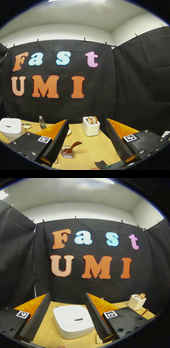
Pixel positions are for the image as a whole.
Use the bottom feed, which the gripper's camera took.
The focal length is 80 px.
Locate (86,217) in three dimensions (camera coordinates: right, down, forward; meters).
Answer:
(0.077, -0.857, 1.067)

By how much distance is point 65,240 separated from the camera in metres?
0.94

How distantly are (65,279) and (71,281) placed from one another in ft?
0.28

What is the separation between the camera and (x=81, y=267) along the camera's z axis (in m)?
0.91

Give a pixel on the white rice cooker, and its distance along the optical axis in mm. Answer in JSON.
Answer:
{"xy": [73, 320], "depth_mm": 368}

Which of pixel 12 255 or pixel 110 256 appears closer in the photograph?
pixel 12 255

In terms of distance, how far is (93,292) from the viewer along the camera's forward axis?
892 mm

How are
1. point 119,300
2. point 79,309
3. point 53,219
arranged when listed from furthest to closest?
1. point 53,219
2. point 119,300
3. point 79,309

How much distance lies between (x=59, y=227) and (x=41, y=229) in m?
0.31

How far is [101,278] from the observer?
0.91 meters

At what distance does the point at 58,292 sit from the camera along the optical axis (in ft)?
2.96

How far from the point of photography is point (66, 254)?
927 millimetres

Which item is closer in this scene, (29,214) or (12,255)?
(12,255)

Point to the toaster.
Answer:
(136,301)

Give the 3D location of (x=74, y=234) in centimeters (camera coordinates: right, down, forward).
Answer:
(-12.0, -43.0, 95.4)

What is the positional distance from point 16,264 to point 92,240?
989 millimetres

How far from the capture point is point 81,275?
907mm

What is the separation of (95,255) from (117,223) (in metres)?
0.75

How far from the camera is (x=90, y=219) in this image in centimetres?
99.2

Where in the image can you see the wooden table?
(48,334)
